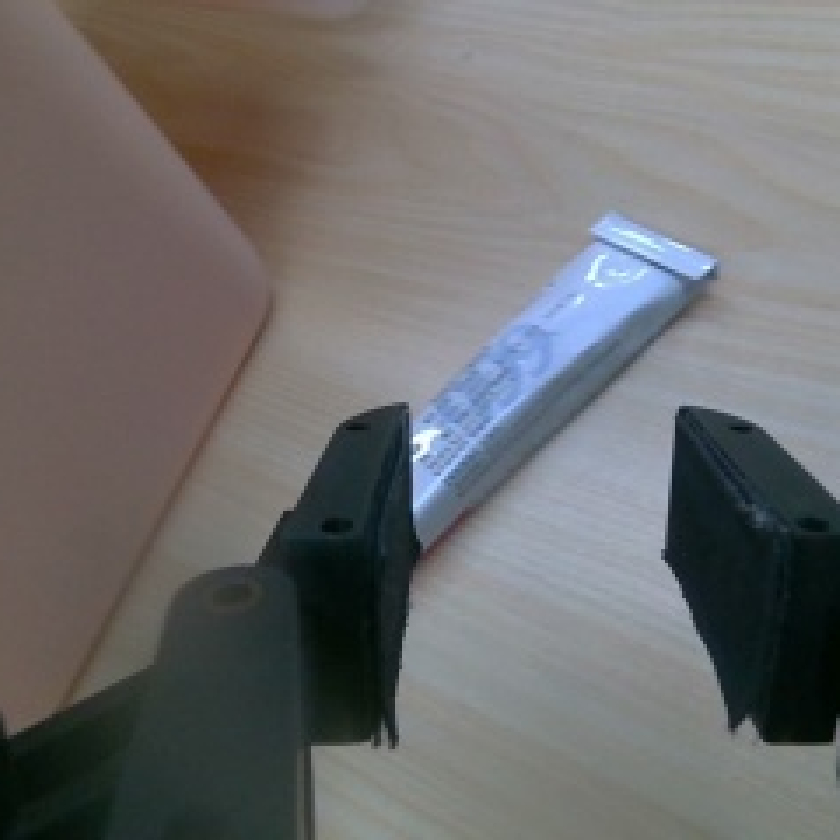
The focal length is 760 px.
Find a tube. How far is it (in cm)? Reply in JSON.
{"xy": [544, 369], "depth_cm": 17.7}
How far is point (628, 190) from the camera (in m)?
0.210
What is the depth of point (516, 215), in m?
0.216
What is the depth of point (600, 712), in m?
0.164
